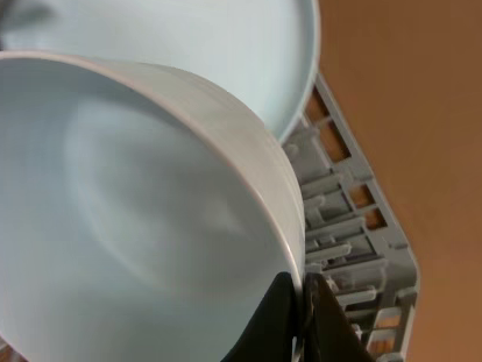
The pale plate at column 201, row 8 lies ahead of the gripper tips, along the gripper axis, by 16.3 cm.
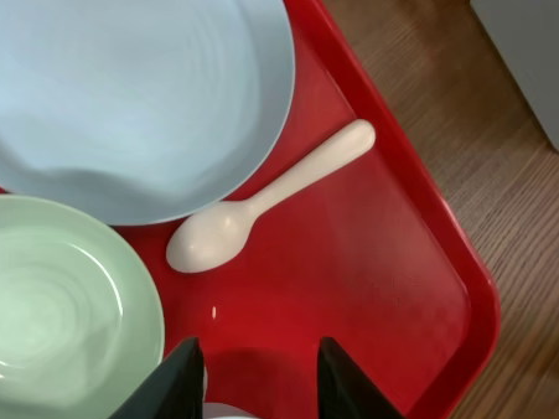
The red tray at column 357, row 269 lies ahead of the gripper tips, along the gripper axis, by 15.6 cm.
